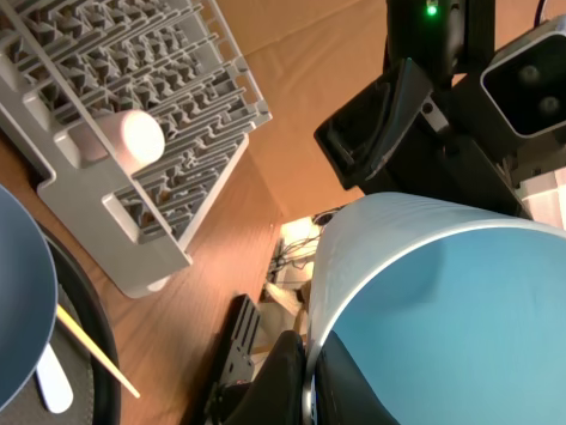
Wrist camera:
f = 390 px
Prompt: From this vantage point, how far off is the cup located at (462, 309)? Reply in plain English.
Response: In camera coordinates, the cup located at (462, 309) has a depth of 0.124 meters.

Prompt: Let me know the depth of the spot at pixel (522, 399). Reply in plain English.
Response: By my estimate, the spot at pixel (522, 399) is 0.103 meters from the camera.

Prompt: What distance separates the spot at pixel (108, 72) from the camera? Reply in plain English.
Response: The spot at pixel (108, 72) lies at roughly 0.525 meters from the camera.

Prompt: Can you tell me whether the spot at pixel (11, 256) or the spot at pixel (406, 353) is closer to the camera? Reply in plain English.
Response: When the spot at pixel (11, 256) and the spot at pixel (406, 353) are compared by distance to the camera, the closer is the spot at pixel (406, 353).

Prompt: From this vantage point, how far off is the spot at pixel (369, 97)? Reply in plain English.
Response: In camera coordinates, the spot at pixel (369, 97) has a depth of 0.194 meters.

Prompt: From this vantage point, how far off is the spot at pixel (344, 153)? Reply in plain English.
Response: Measured from the camera, the spot at pixel (344, 153) is 0.196 meters away.

